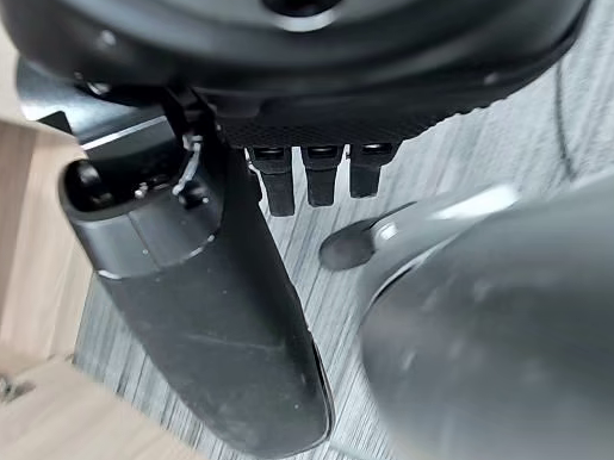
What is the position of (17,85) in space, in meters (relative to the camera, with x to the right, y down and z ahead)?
(-0.045, -0.022, 0.053)

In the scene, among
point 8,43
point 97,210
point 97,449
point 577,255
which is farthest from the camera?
point 97,449

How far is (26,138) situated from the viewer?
0.477 metres

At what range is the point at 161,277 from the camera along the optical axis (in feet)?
0.198

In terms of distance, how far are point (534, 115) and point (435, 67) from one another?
0.542m

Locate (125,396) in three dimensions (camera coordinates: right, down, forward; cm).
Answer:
(-29.9, 27.4, 56.8)

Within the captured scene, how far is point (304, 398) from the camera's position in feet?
0.303

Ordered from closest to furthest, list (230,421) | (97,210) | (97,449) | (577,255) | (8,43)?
(97,210) < (230,421) < (577,255) < (8,43) < (97,449)

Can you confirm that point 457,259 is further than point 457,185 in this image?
No

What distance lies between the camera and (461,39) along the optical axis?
5.0 centimetres

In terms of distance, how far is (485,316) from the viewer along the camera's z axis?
12.3 centimetres

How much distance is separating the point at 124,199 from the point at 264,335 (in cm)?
3.9

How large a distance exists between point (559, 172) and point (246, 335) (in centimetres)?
55.7

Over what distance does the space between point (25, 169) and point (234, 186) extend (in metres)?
0.568

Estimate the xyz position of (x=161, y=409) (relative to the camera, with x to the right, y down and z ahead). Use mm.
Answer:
(-238, 293, 565)

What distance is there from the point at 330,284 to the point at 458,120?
0.288 m

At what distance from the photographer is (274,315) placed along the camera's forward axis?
7.8cm

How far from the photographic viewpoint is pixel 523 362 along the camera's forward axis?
10.6 centimetres

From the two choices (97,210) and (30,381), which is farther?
(30,381)

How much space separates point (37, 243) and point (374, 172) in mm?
555

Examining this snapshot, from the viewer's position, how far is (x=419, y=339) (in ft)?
0.459

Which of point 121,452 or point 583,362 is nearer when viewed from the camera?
point 583,362

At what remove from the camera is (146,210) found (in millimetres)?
56
